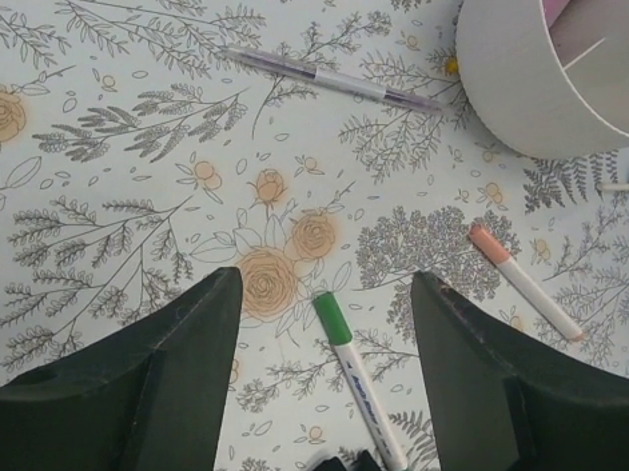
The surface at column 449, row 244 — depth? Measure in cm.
About 35.2 centimeters.
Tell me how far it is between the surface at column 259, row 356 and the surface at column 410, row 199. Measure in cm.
Just about 13.8 centimeters.
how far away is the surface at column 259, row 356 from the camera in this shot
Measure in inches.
The camera is 11.7 inches from the surface at column 259, row 356.
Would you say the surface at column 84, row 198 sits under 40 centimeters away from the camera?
Yes.
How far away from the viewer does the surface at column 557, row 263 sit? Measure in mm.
388 millimeters.
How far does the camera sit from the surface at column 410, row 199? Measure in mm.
Its depth is about 342 millimeters.
